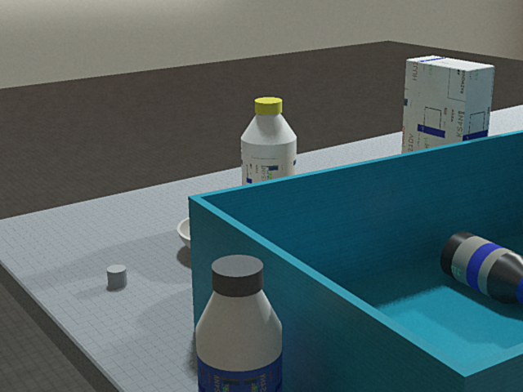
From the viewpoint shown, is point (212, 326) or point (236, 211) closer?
point (212, 326)

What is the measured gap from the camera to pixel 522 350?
0.37m

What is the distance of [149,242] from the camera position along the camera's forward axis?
2.662 feet

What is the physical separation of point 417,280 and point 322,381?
271 millimetres

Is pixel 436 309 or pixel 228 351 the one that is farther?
pixel 436 309

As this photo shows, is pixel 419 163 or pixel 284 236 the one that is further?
pixel 419 163

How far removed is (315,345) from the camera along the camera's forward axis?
46.3cm

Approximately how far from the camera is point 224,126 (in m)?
3.87

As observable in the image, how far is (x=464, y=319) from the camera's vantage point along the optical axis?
637 mm

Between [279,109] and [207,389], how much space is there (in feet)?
1.44

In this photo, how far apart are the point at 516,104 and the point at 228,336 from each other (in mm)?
4159

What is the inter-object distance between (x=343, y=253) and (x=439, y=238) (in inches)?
4.73

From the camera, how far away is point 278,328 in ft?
1.44

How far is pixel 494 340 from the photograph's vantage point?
1.984 ft

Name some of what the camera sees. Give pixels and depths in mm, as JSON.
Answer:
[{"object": "cap", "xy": [117, 276], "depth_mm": 702}]

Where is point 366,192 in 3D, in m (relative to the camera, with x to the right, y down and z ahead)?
(0.096, -0.003, 0.680)

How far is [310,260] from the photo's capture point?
2.193 ft

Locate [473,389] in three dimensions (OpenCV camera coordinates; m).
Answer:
(0.101, 0.092, 0.355)
